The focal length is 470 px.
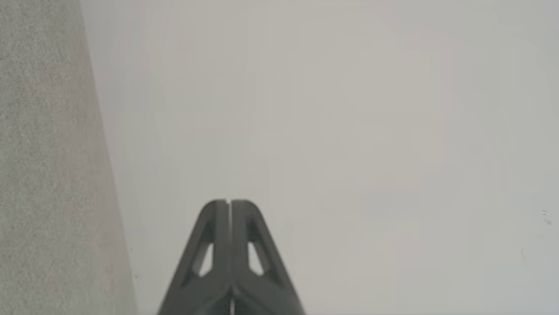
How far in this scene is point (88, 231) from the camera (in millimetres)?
361

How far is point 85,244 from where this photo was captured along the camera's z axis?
35.2 centimetres

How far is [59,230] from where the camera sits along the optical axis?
305mm

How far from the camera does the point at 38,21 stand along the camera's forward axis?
0.932ft

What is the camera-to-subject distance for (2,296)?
0.238 meters

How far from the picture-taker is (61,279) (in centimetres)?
30.8

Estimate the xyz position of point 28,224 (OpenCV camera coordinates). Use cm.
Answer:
(-15.0, 4.0, 26.6)

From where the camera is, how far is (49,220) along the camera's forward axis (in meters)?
0.294

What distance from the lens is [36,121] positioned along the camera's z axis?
0.277 m

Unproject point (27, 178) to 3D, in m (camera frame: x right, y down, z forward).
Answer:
(-0.150, 0.013, 0.264)

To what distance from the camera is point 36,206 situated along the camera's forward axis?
0.275 m
